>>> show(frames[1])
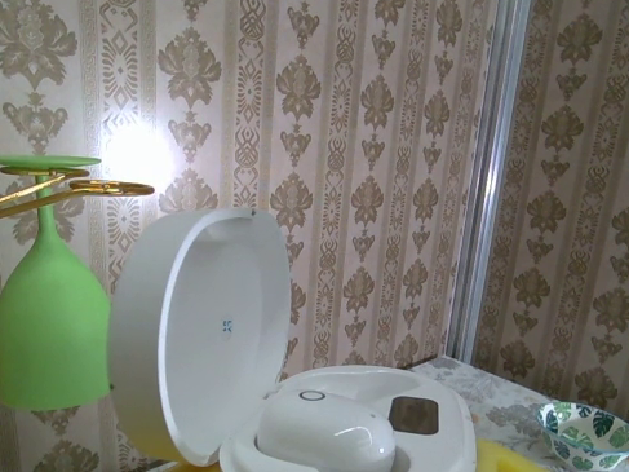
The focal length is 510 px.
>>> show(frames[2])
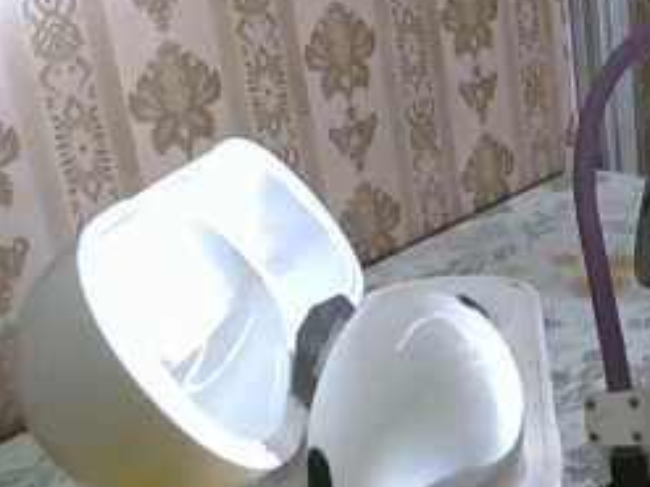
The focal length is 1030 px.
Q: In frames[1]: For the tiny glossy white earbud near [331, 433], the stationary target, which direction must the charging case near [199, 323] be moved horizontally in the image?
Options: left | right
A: right
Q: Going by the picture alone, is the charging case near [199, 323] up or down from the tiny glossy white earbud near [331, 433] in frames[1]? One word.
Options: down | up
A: up
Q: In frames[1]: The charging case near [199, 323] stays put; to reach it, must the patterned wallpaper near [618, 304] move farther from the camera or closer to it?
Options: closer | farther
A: closer
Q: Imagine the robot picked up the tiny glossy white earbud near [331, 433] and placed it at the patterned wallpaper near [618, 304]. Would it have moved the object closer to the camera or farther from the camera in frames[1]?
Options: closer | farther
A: farther
